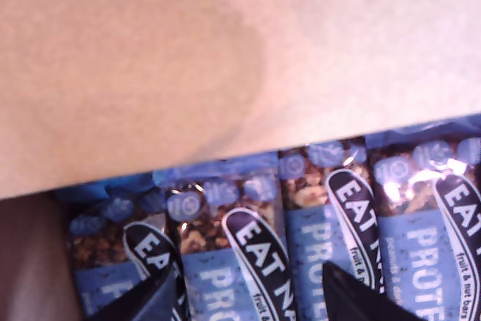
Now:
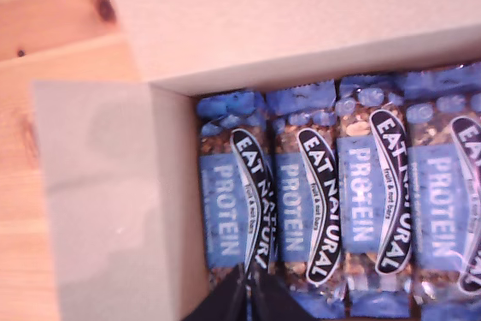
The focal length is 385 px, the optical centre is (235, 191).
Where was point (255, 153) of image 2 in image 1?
[166, 256]
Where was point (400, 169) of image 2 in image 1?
[371, 246]
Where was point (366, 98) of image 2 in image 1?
[320, 155]
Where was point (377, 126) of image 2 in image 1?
[336, 192]
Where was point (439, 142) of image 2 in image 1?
[419, 208]
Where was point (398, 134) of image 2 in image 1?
[366, 201]
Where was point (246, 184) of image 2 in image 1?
hidden
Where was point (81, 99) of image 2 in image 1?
out of view
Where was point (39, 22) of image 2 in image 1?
out of view
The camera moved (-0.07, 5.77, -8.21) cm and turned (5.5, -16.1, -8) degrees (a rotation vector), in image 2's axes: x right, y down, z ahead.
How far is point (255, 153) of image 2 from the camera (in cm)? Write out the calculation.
In image 1: (166, 256)
Lens distortion: small
Without the rotation = (166, 256) rotated by (-5.5, 16.1, 8) degrees = (263, 291)
Disparity in y = 291 - 153 = 138 px
Pixels from centre = 291 - 191 = 100 px
Depth = (focal length * move down - pixels from centre * move ahead) / disparity = (385 * 5.77 - 100 * (-8.21)) / 138 = (2221.45 - (-821)) / 138 = 3042.45 / 138 = 22.0 cm
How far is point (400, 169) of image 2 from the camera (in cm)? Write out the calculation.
In image 1: (371, 246)
Lens distortion: small
Without the rotation = (371, 246) rotated by (-5.5, 16.1, 8) degrees = (501, 327)
Disparity in y = 327 - 169 = 158 px
Pixels from centre = 327 - 191 = 136 px
Depth = (focal length * move down - pixels from centre * move ahead) / disparity = (385 * 5.77 - 136 * (-8.21)) / 158 = (2221.45 - (-1116.56)) / 158 = 3338.01 / 158 = 21.1 cm
